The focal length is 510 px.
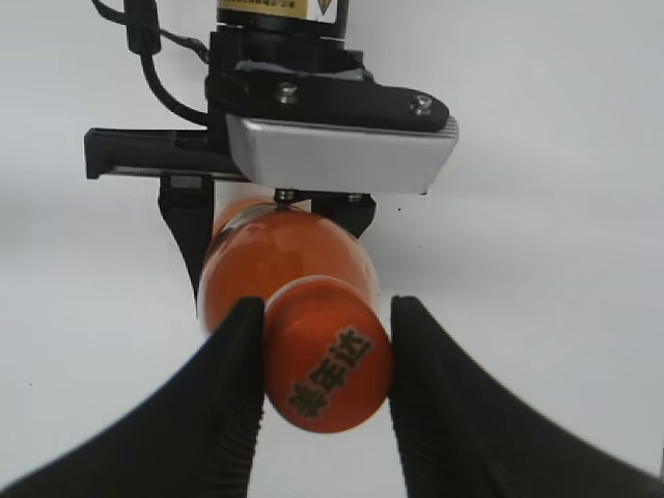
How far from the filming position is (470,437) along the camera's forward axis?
0.222 ft

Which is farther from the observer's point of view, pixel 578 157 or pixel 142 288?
pixel 578 157

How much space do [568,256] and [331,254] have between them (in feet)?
0.976

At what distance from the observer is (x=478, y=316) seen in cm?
38.3

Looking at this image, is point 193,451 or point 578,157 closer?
point 193,451

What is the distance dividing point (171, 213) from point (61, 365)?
0.164m

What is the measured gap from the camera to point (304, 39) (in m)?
0.200

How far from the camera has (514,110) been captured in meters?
0.377

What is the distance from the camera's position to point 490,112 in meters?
0.373

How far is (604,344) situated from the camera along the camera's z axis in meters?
0.408

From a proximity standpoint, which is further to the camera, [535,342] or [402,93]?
[535,342]

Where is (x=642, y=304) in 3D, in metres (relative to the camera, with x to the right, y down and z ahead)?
(0.248, 0.059, 0.413)

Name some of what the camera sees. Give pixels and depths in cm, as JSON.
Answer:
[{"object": "cap", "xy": [329, 363], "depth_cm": 10.6}]

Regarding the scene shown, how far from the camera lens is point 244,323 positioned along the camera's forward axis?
103mm

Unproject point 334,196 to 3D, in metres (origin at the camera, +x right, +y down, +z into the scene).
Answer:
(0.000, -0.017, 0.244)

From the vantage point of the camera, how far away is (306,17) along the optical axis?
19.9 centimetres
